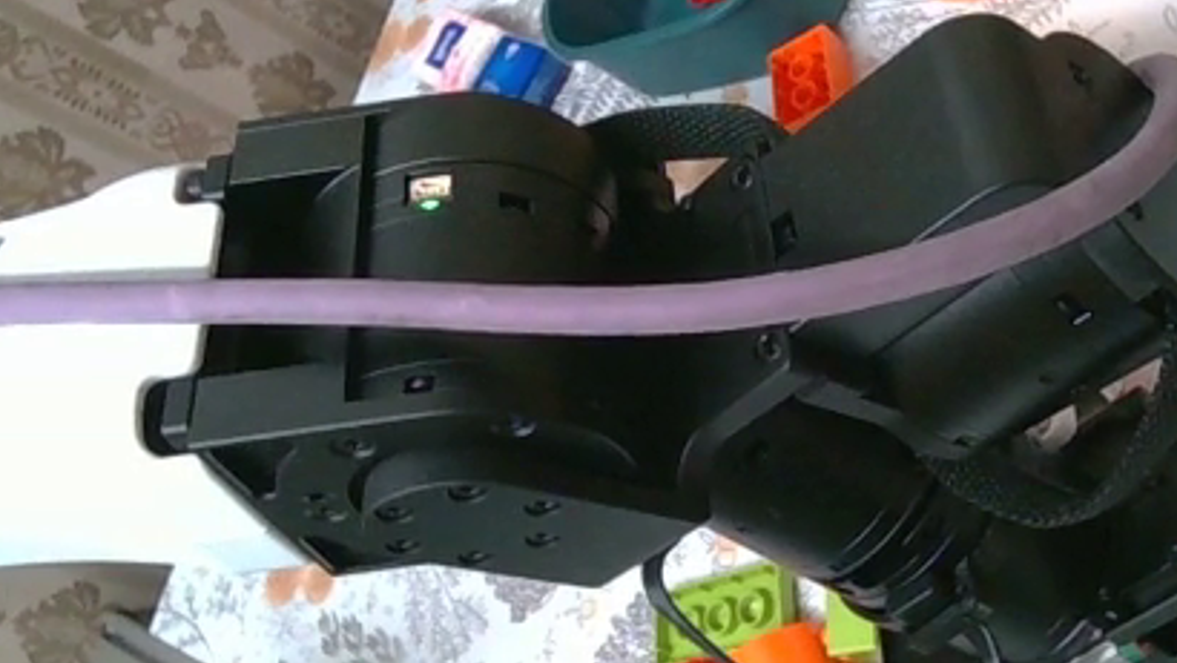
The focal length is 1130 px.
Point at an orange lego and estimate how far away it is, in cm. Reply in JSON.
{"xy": [813, 73], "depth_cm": 50.7}
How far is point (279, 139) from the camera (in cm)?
19.5
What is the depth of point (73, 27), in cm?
75.6
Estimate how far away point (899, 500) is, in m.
0.230
